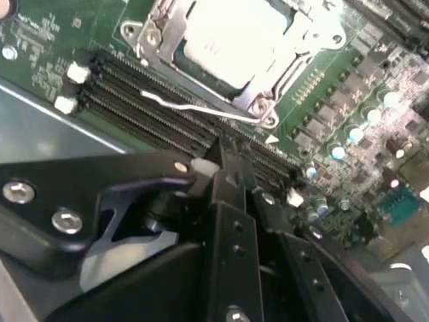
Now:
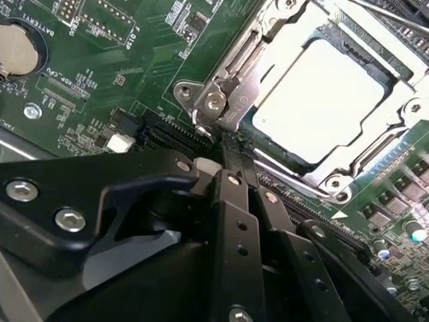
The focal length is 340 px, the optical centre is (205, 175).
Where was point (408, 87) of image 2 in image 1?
[306, 17]
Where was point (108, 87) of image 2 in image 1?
[68, 29]
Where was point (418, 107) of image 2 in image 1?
[317, 36]
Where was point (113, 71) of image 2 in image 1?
[71, 15]
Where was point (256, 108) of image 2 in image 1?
[185, 40]
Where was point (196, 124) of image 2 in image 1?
[140, 58]
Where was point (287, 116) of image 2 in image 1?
[211, 46]
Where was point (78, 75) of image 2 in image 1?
[44, 20]
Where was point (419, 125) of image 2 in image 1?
[324, 53]
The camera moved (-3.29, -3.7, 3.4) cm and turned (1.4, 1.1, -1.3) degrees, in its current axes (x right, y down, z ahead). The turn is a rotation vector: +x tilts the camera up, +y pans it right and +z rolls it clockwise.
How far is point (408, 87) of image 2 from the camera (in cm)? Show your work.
In image 1: (306, 17)
Lens distortion: small
With the camera's turn undone = (306, 17) rotated by (-1.4, -1.1, 1.3) degrees = (301, 30)
Disparity in x = 301 − 408 = -107 px
Pixels from centre = 301 − 205 = 96 px
Depth = (focal length × move right − pixels from centre × move ahead) / disparity = (340 × (-3.29) − 96 × 3.4) / (-107) = (-1118.6 − 326.4) / (-107) = -1445 / (-107) = 13.5 cm
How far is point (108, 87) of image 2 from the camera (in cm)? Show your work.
In image 1: (68, 29)
Lens distortion: small
With the camera's turn undone = (68, 29) rotated by (-1.4, -1.1, 1.3) degrees = (65, 35)
Disparity in y = 35 − 87 = -52 px
Pixels from centre = 35 − 175 = -140 px
Depth = (focal length × move down − pixels from centre × move ahead) / disparity = (340 × (-3.7) − (-140) × 3.4) / (-52) = (-1258 − (-476)) / (-52) = -782 / (-52) = 15.0 cm
